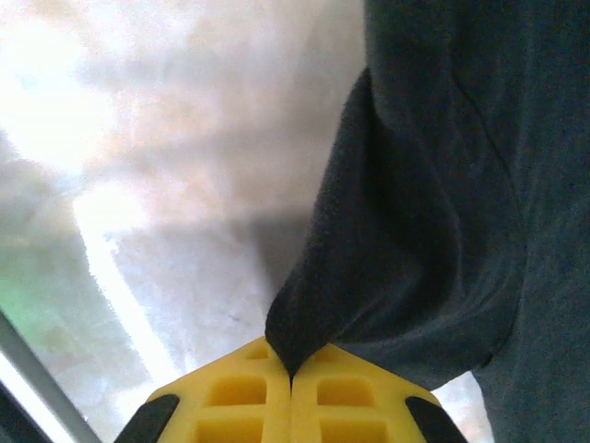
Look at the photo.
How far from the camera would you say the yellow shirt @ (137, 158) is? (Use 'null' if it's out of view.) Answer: null
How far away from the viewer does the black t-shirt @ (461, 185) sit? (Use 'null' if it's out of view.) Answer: 16.8 centimeters
